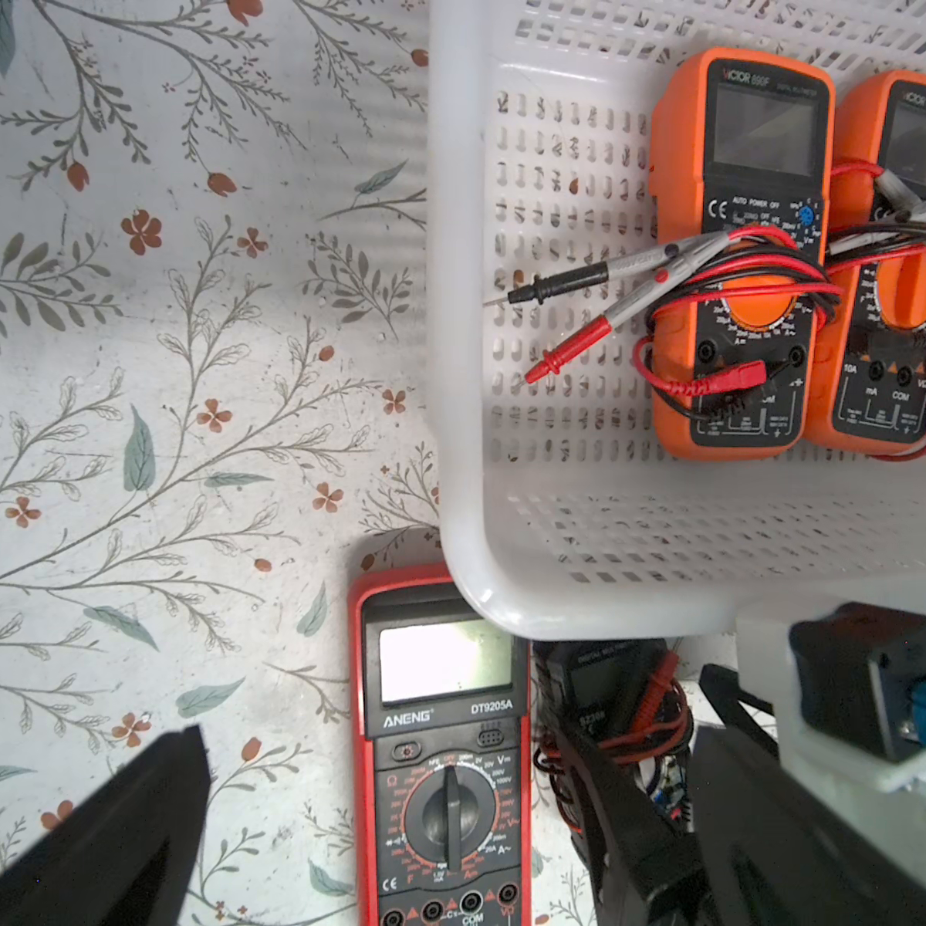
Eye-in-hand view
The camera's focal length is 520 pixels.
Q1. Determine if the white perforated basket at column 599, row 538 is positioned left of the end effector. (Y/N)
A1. N

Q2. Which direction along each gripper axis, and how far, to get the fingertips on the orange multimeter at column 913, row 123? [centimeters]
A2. right: 23.6 cm; up: 11.2 cm; forward: 24.0 cm

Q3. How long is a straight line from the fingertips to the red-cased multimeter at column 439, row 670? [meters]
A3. ~0.150 m

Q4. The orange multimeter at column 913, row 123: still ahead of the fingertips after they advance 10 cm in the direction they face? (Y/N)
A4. Y

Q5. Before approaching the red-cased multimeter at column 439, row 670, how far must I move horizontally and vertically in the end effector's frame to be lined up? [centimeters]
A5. left: 0.1 cm; down: 10.0 cm

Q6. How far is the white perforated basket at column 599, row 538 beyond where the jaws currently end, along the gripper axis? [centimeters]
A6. ~12.0 cm

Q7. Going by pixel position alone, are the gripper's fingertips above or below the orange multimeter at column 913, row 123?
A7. below

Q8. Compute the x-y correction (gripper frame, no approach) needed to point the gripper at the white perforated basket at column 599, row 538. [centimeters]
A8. right: 6.7 cm; down: 3.8 cm

